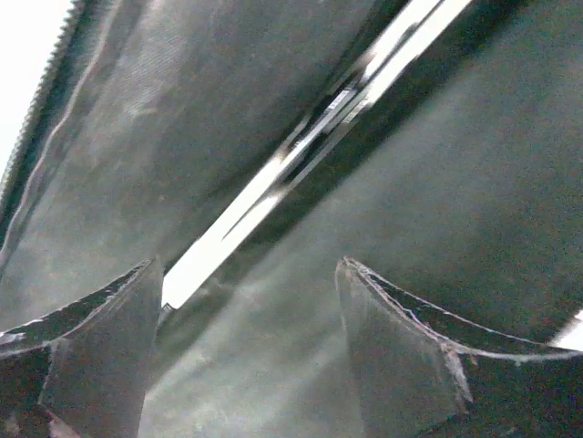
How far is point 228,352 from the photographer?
270 millimetres

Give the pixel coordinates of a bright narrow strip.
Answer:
(299,151)

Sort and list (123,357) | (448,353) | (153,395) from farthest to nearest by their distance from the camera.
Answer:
(153,395)
(123,357)
(448,353)

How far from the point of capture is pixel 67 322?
8.1cm

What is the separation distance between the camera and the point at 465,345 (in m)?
0.071

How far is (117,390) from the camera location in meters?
0.095

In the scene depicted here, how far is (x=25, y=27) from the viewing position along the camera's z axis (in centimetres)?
24.6

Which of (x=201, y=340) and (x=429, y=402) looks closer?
(x=429, y=402)

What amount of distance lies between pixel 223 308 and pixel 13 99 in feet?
0.682

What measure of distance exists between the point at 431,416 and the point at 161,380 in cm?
23.8

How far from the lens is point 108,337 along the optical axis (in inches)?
3.50

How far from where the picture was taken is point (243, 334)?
10.70 inches

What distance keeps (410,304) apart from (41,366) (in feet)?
0.265

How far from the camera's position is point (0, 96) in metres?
0.256

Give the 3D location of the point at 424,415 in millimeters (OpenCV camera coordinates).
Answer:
(25, 37, 77)

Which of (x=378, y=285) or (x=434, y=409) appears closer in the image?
(x=434, y=409)

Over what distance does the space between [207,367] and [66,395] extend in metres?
0.214

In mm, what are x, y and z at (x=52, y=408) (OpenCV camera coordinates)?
(-41, 33, 64)
